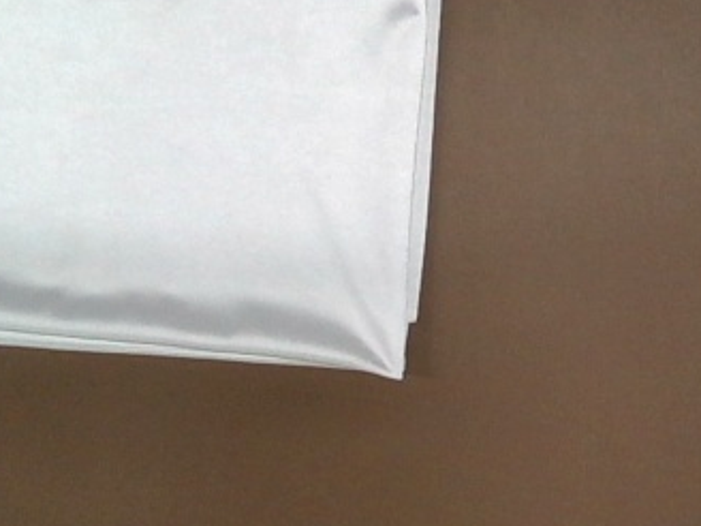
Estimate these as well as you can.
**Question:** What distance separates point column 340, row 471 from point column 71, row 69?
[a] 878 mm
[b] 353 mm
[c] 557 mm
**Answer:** b

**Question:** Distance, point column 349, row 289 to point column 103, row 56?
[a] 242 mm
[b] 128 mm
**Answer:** a

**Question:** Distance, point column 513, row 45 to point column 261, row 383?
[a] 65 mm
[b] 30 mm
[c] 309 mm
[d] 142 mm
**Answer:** c

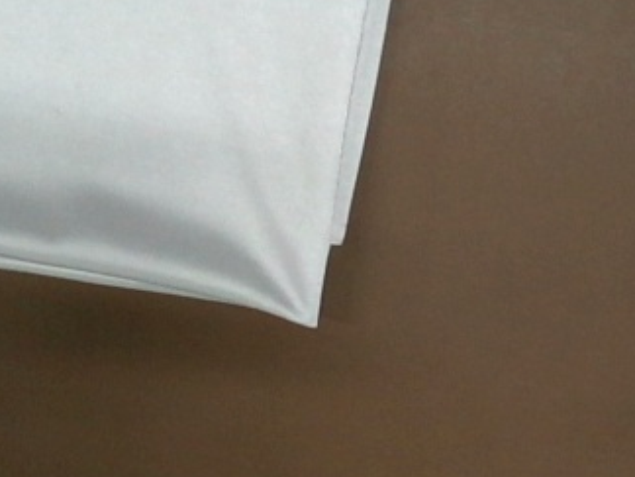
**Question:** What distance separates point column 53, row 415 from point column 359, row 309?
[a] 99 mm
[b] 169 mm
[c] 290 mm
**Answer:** b

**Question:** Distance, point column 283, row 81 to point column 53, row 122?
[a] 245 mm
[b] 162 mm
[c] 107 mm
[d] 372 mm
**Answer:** c

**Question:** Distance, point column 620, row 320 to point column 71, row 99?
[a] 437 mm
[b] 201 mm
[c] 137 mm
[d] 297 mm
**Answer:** d

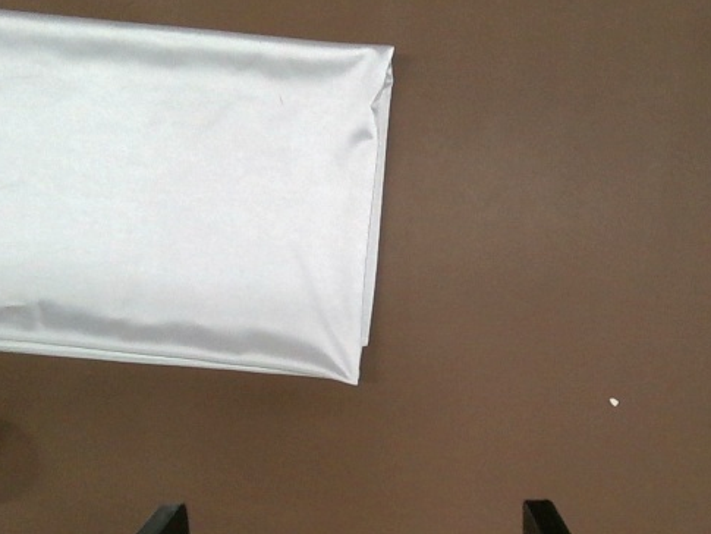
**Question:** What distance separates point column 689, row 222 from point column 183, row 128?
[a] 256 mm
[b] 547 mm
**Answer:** b

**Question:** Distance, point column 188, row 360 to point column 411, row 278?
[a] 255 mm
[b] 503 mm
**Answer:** a

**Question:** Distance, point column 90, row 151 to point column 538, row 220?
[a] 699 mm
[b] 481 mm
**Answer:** b

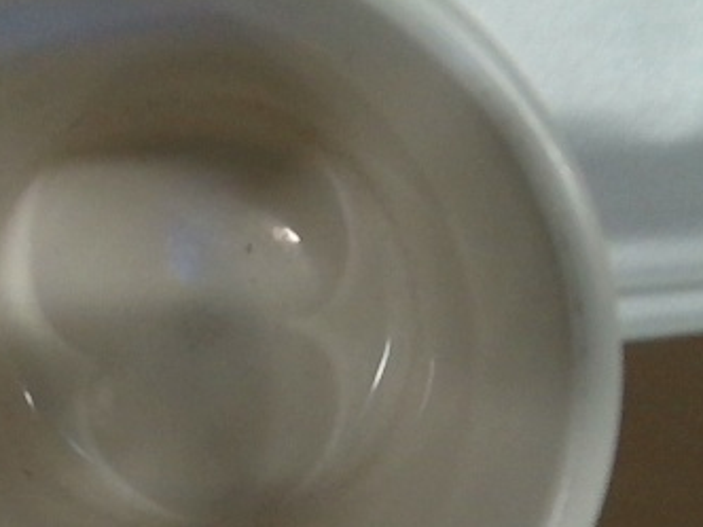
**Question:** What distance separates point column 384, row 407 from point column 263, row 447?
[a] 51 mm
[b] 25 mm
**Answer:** b

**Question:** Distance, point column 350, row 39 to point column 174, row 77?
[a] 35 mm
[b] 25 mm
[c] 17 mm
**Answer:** a

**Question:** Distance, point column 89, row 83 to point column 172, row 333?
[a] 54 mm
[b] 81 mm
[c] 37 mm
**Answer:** a

